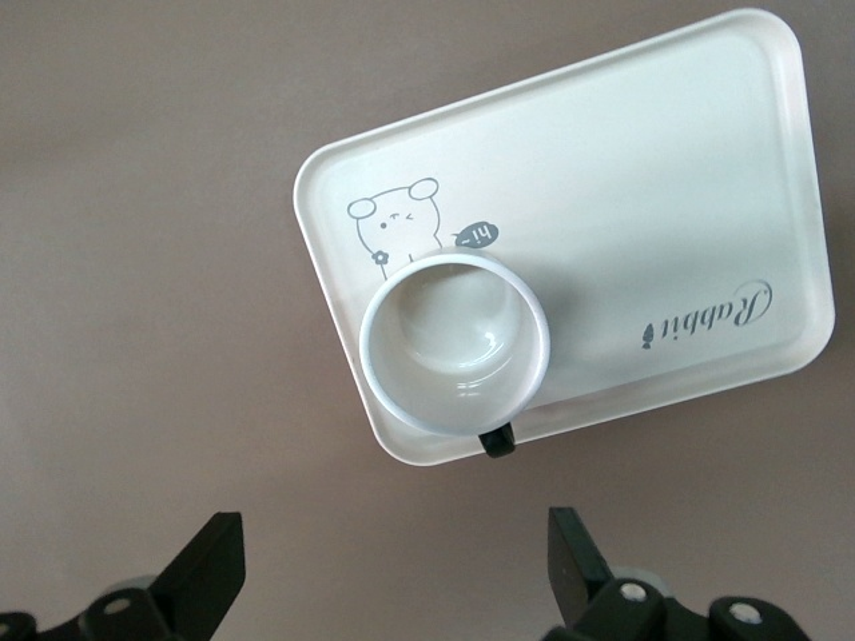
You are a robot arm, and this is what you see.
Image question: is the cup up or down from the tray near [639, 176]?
Down
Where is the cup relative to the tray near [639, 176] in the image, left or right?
Left
